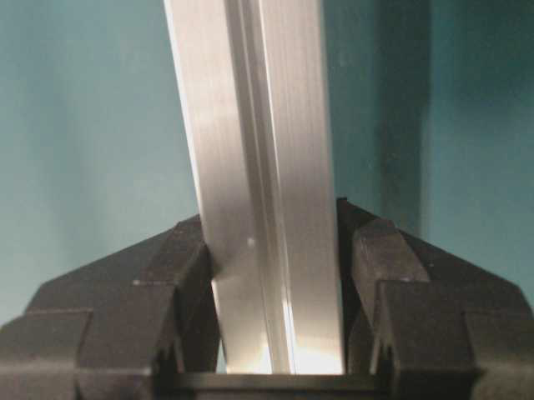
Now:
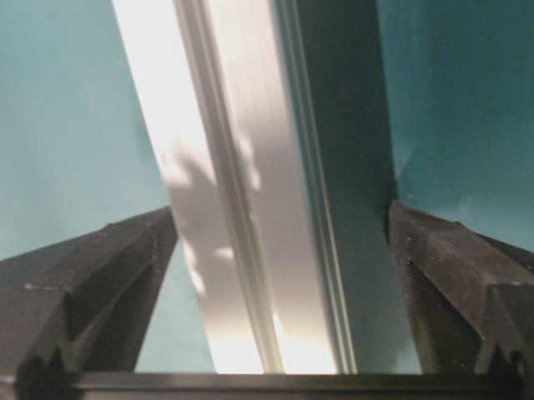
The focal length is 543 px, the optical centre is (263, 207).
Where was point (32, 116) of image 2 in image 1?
[78, 75]
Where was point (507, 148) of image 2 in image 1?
[486, 125]
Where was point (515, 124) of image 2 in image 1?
[493, 105]
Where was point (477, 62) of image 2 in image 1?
[464, 50]
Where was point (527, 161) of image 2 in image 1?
[502, 137]
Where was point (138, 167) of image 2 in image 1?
[168, 125]
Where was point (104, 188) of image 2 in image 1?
[136, 143]
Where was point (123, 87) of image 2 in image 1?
[161, 53]
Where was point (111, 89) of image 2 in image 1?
[149, 55]
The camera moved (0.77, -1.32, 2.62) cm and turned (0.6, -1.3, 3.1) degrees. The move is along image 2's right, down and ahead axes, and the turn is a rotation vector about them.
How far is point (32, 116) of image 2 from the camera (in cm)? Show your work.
Match in image 1: (78, 75)
Lens distortion: small
Corrected for the turn = (78, 75) rotated by (-0.6, 1.3, -3.1) degrees = (85, 92)
Parallax in x = 85 - 32 = 53 px
Pixels from centre = 85 - 263 = -178 px
Depth = (focal length · move right - pixels from centre · move ahead) / parallax = (543 · 0.77 - (-178) · 2.62) / 53 = (418.11 - (-466.36)) / 53 = 884.47 / 53 = 16.7 cm
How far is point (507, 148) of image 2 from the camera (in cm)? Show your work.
Match in image 1: (486, 125)
Lens distortion: small
Corrected for the turn = (486, 125) rotated by (-0.6, 1.3, -3.1) degrees = (495, 118)
Parallax in y = 118 - 148 = -30 px
Pixels from centre = 118 - 207 = -89 px
Depth = (focal length · move down - pixels from centre · move ahead) / parallax = (543 · (-1.32) - (-89) · 2.62) / (-30) = (-716.76 - (-233.18)) / (-30) = -483.58 / (-30) = 16.1 cm
